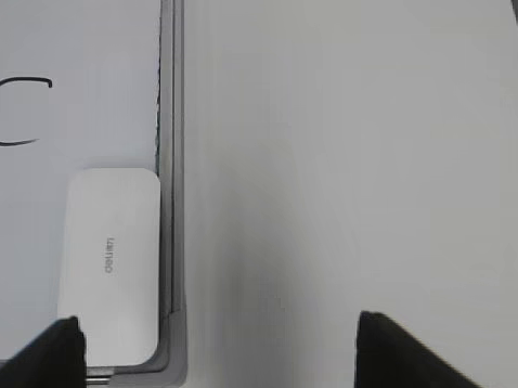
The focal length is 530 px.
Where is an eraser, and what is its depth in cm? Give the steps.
Position in the image: (112, 273)
Endpoints: (107, 366), (110, 168)
Size in the image = √((110 - 107)² + (366 - 168)²) = 198 px
Physical size ≈ 13.5 cm
Depth = focal length × physical size / size in the image = 530 × 13.5 / 198 = 36.1 cm
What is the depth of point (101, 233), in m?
0.351
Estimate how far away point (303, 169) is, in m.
0.404
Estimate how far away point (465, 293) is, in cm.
37.7
